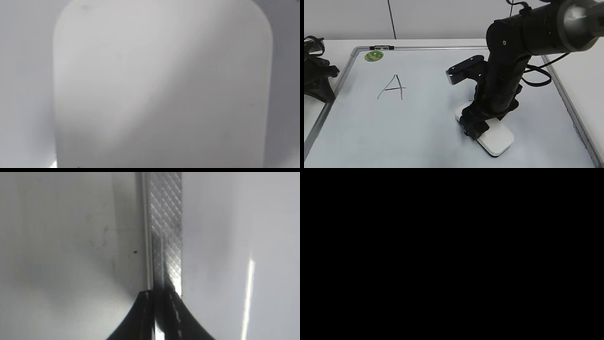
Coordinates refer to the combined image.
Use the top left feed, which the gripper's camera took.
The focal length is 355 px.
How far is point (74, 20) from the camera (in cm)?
9.4
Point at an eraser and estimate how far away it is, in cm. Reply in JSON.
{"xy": [161, 112], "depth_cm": 9.8}
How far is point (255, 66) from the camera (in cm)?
9.7
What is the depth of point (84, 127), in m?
0.098
